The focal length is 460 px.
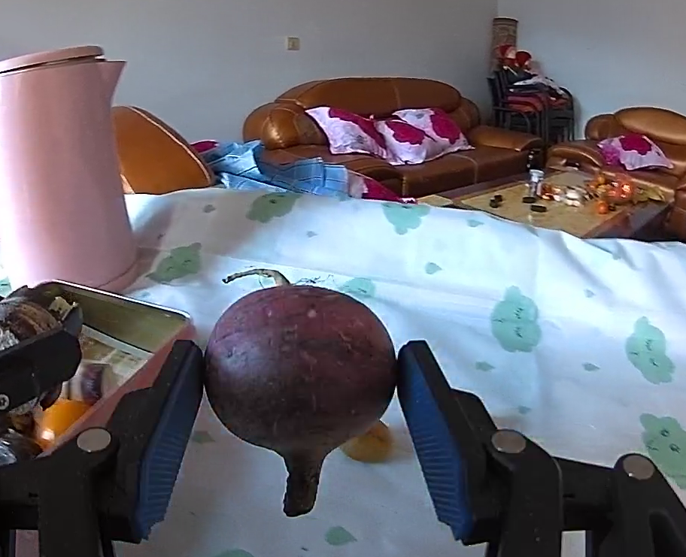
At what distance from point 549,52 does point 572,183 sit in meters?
2.537

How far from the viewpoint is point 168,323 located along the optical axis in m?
0.287

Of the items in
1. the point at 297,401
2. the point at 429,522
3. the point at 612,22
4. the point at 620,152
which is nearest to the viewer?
the point at 297,401

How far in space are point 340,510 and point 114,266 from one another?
307mm

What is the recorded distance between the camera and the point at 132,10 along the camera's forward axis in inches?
78.92

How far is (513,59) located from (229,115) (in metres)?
2.745

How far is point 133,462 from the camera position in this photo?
6.9cm

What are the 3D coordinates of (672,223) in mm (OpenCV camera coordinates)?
(2121, -281, 2386)

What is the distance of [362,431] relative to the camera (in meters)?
0.113

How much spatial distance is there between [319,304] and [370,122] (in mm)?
2663

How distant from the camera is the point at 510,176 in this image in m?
2.998

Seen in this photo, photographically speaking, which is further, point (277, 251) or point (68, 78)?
point (277, 251)

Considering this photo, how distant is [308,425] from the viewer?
10.4 cm

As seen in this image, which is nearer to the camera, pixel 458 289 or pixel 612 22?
pixel 458 289

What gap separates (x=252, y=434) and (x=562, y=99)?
428.6 centimetres

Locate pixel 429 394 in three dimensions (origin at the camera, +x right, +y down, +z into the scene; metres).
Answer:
(0.018, 0.024, 0.094)

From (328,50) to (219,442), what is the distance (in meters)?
3.132

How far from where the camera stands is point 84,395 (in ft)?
0.730

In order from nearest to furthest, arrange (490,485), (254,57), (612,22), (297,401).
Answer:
(490,485)
(297,401)
(254,57)
(612,22)

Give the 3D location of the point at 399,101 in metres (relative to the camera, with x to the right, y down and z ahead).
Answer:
(0.419, -1.239, 3.076)

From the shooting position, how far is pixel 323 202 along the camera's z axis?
450 mm

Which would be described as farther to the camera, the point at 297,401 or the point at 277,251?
the point at 277,251

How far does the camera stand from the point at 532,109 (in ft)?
11.557
